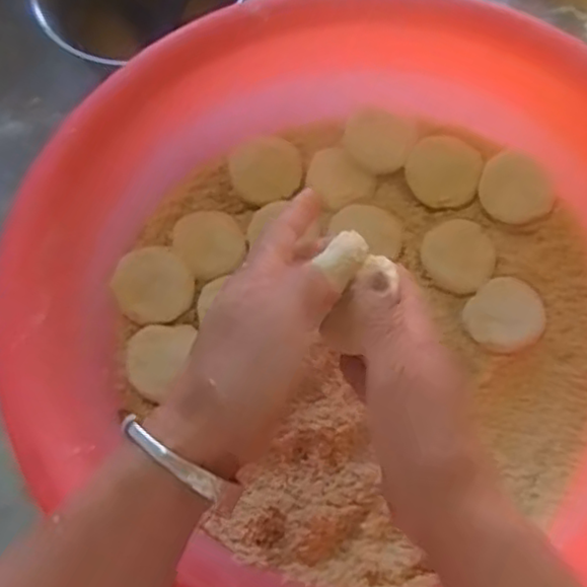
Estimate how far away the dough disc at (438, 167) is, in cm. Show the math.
Endpoints: (403, 170), (481, 170)
True size ≈ 6.2 cm
Apparent size = 481 − 403 = 78 px
Focal length ≈ 670 px
Depth = focal length × true size ÷ apparent size = 670 × 6.2 ÷ 78 = 53.3 cm
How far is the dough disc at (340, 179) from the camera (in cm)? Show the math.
Endpoints: (316, 151), (368, 196)
True size ≈ 5.4 cm
Apparent size = √((368 − 316)² + (196 − 151)²) = 69 px
Depth = focal length × true size ÷ apparent size = 670 × 5.4 ÷ 69 = 52.4 cm
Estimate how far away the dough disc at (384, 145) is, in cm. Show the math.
Endpoints: (342, 137), (417, 137)
True size ≈ 6.1 cm
Apparent size = 417 − 342 = 75 px
Depth = focal length × true size ÷ apparent size = 670 × 6.1 ÷ 75 = 54.5 cm
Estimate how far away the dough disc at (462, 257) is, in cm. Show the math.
Endpoints: (458, 218), (458, 295)
True size ≈ 6.0 cm
Apparent size = 295 − 218 = 77 px
Depth = focal length × true size ÷ apparent size = 670 × 6.0 ÷ 77 = 52.2 cm
